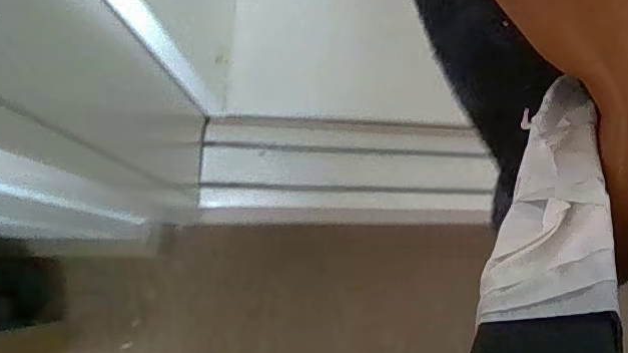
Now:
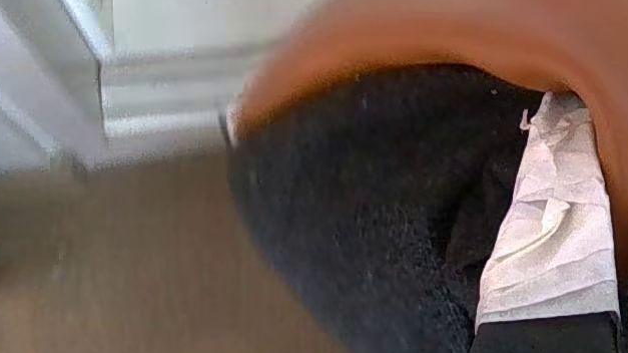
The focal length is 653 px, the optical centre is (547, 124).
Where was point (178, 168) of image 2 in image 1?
[273, 239]
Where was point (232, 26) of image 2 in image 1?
[359, 91]
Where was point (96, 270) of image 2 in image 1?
[169, 345]
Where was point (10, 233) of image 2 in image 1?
[87, 288]
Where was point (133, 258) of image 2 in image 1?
[210, 337]
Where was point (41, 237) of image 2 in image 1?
[118, 298]
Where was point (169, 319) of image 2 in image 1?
out of view
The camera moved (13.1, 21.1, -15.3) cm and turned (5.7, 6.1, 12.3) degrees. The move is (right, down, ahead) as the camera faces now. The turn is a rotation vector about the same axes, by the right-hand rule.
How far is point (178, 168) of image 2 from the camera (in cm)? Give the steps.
In image 1: (273, 239)
Lens distortion: small
Without the rotation = (273, 239) rotated by (-5.7, -6.1, -12.3) degrees = (220, 384)
Shift in y = 384 − 168 = 216 px
Pixels from centre = 384 − 124 = 260 px
Depth = (focal length × move down − pixels from centre × move ahead) ÷ shift = (653 × 21.1 − 260 × (-15.3)) ÷ 216 = (13778.3 − (-3978)) ÷ 216 = 17756.3 ÷ 216 = 82.2 cm
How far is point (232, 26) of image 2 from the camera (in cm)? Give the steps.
In image 1: (359, 91)
Lens distortion: small
Without the rotation = (359, 91) rotated by (-5.7, -6.1, -12.3) degrees = (285, 206)
Shift in y = 206 − 26 = 180 px
Pixels from centre = 206 − 124 = 82 px
Depth = (focal length × move down − pixels from centre × move ahead) ÷ shift = (653 × 21.1 − 82 × (-15.3)) ÷ 180 = (13778.3 − (-1254.6)) ÷ 180 = 15032.9 ÷ 180 = 83.5 cm
